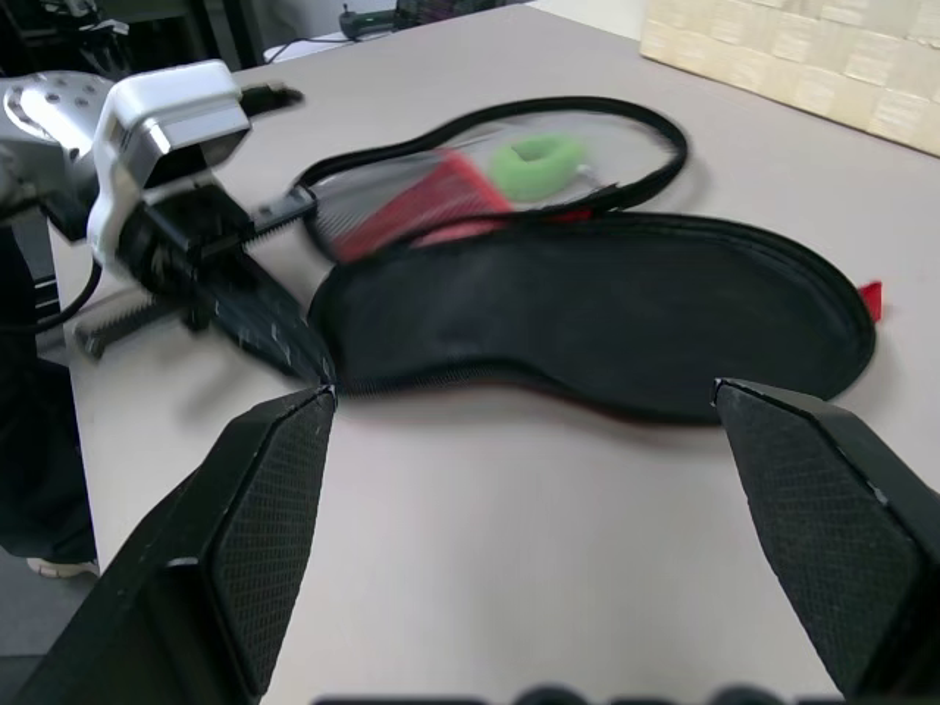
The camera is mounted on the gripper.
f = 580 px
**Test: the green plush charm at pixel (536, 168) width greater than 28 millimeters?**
Yep

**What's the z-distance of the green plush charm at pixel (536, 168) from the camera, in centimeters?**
39.1

